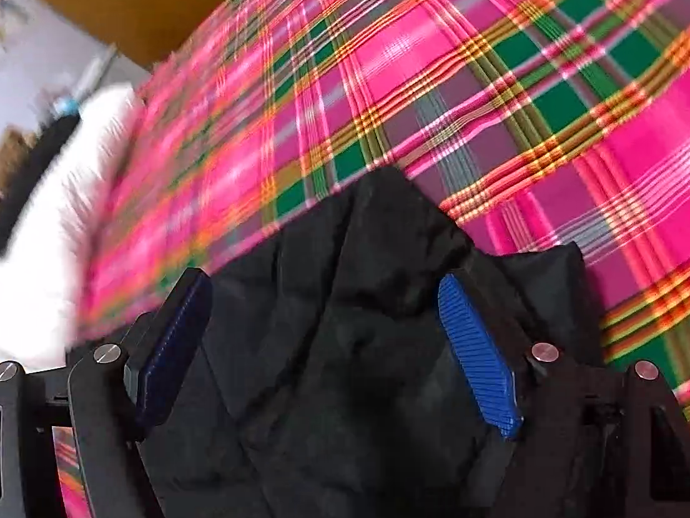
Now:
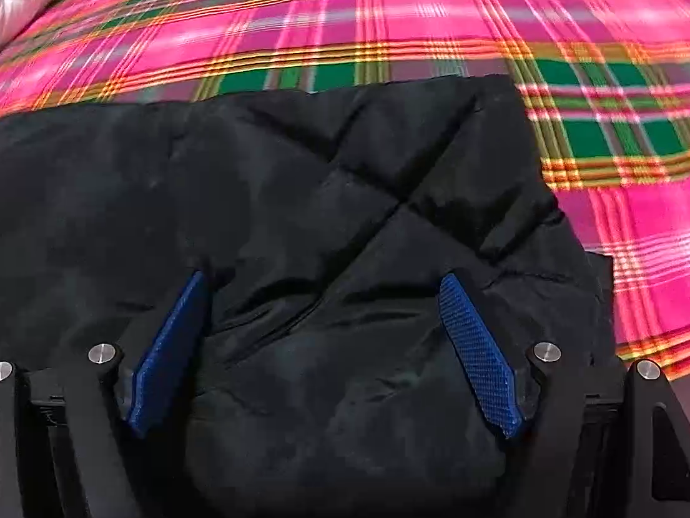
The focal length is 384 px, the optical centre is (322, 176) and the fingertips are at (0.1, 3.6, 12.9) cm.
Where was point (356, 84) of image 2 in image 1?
[365, 162]
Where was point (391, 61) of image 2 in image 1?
[383, 123]
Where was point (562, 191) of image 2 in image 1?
[549, 175]
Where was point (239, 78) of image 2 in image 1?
[286, 197]
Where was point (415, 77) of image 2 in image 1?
[406, 129]
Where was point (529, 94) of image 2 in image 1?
[498, 91]
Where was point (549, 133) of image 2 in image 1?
[525, 121]
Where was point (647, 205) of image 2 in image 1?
[635, 141]
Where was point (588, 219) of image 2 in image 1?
[579, 189]
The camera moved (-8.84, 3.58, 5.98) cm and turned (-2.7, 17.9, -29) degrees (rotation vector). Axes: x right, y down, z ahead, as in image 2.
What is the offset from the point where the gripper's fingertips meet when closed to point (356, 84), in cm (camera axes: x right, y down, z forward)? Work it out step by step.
Same point in image 1: (365, 162)
Lens distortion: small
With the camera's turn undone = (365, 162) rotated by (2.7, -17.9, 29) degrees = (255, 137)
Parallax in x = 255 - 356 = -101 px
Pixels from centre = 255 - 322 = -67 px
Depth = (focal length × move right - pixels from centre × move ahead) / parallax = (384 × (-8.84) - (-67) × 5.98) / (-101) = (-3394.56 - (-400.66)) / (-101) = -2993.9 / (-101) = 29.6 cm
Right of the camera ≈ 2.6 cm
Down from the camera ≈ -7.3 cm
Offset = (right, down, depth) - fingertips = (2.6, -7.3, 29.6) - (0.1, 3.6, 12.9) = (2.5, -10.9, 16.7) cm
Between the fingers? no
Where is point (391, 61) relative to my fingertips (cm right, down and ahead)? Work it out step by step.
Same point in image 1: (383, 123)
Lens distortion: small
With the camera's turn undone = (383, 123) rotated by (2.7, -17.9, 29) degrees = (290, 112)
Parallax in x = 290 - 391 = -101 px
Pixels from centre = 290 - 322 = -32 px
Depth = (focal length × move right - pixels from centre × move ahead) / parallax = (384 × (-8.84) - (-32) × 5.98) / (-101) = (-3394.56 - (-191.36)) / (-101) = -3203.2 / (-101) = 31.7 cm
Right of the camera ≈ 5.9 cm
Down from the camera ≈ -9.9 cm
Offset = (right, down, depth) - fingertips = (5.9, -9.9, 31.7) - (0.1, 3.6, 12.9) = (5.8, -13.5, 18.8) cm
Between the fingers? no
